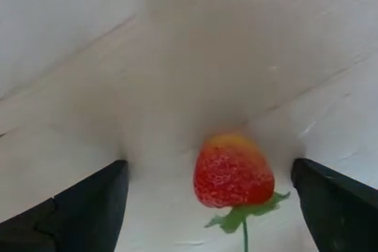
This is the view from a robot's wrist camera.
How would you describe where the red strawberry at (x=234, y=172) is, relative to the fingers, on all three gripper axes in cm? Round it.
right 1 centimeter / up 1 centimeter / back 2 centimeters
